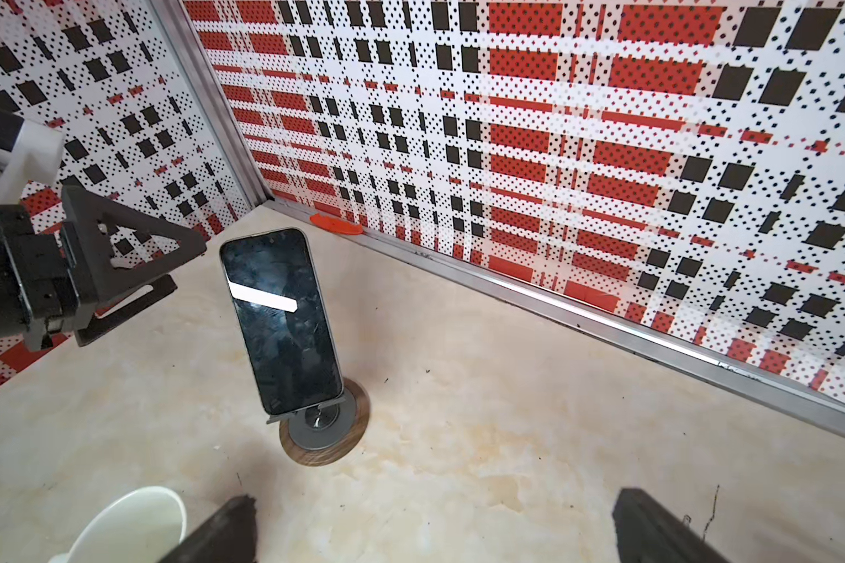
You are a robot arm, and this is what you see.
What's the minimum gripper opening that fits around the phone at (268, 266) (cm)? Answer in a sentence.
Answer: The width across the phone at (268, 266) works out to 7.1 cm.
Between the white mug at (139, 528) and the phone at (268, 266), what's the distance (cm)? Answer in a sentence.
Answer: The white mug at (139, 528) and the phone at (268, 266) sit about 21.4 cm from each other.
